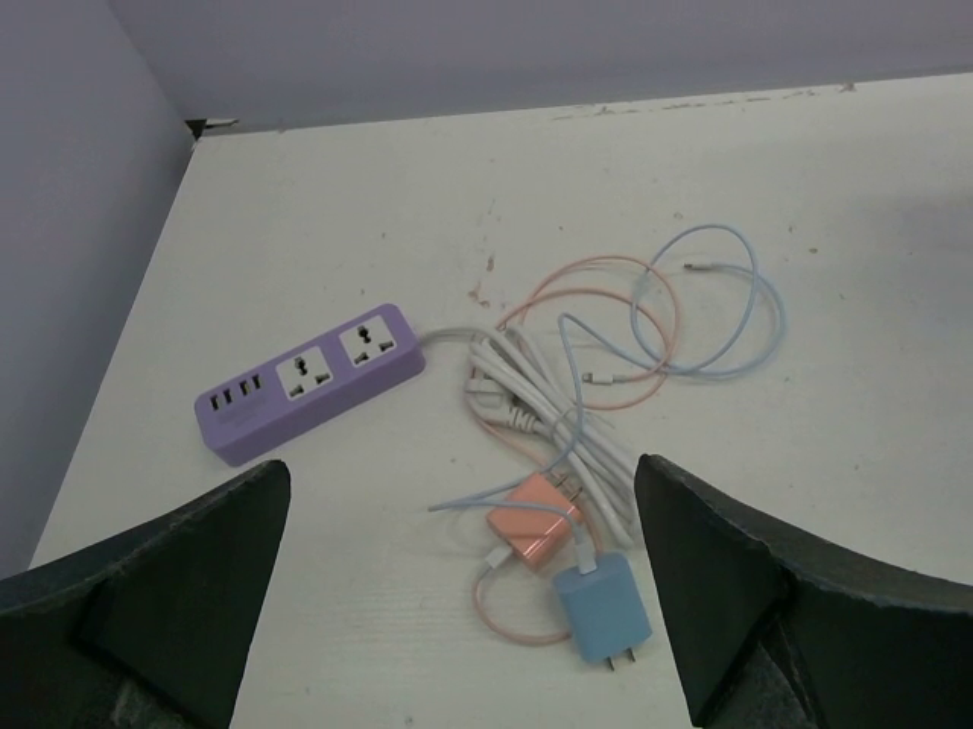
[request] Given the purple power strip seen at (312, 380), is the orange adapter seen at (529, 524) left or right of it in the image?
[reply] right
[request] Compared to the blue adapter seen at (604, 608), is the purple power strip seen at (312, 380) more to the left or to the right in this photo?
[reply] left
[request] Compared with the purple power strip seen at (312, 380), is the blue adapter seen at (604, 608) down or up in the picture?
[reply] down
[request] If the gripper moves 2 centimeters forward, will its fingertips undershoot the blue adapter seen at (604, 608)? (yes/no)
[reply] yes
